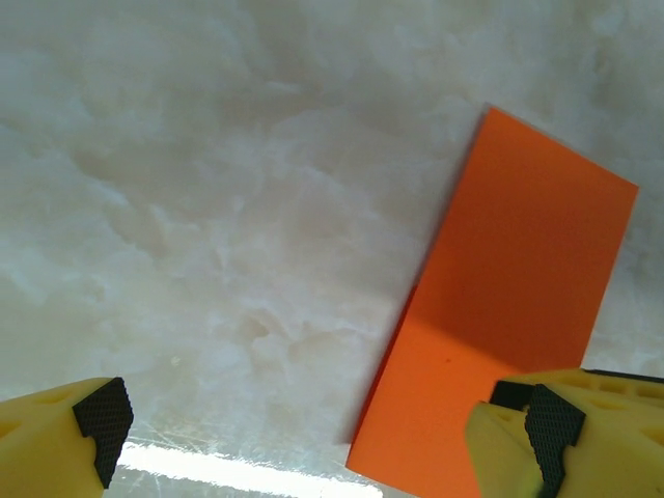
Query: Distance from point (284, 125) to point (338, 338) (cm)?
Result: 10.2 centimetres
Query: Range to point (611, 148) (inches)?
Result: 9.5 inches
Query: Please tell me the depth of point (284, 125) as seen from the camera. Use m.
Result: 0.181 metres
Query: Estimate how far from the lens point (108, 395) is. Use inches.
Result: 3.4 inches
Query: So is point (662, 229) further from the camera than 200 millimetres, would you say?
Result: yes
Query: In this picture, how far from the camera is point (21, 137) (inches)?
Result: 6.0 inches
